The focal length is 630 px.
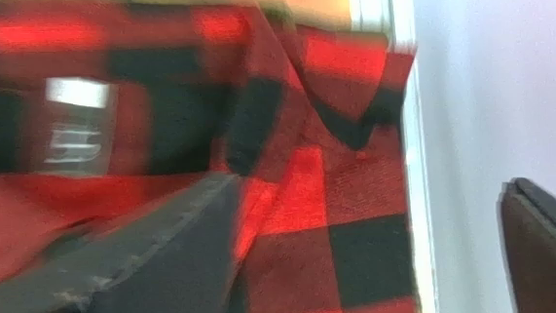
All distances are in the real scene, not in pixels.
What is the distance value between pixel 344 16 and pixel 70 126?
151 mm

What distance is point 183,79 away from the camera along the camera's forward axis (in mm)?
281

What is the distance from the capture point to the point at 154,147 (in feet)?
0.918

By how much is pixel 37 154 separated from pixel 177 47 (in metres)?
0.071

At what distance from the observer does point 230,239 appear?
148 mm

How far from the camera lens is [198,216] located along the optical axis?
123 mm

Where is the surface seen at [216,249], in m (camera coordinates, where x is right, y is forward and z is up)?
(-0.012, 0.136, -0.019)

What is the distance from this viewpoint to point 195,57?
0.280 m

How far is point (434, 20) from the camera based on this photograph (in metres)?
0.334

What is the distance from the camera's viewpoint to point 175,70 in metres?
0.280

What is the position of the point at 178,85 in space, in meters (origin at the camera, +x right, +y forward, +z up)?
(-0.042, 0.281, 0.031)

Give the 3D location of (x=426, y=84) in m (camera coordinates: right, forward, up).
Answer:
(0.085, 0.349, 0.041)

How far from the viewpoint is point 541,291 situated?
0.351ft

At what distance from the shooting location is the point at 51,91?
27.1 cm
